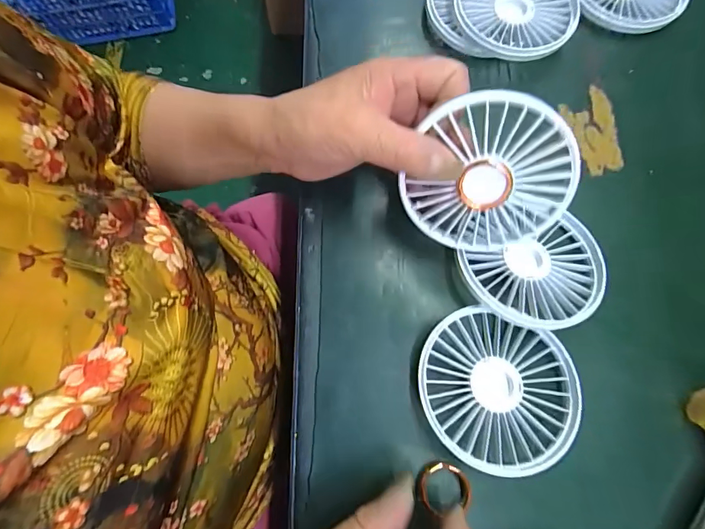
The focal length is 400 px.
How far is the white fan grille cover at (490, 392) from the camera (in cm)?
23.3
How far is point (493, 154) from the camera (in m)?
0.208
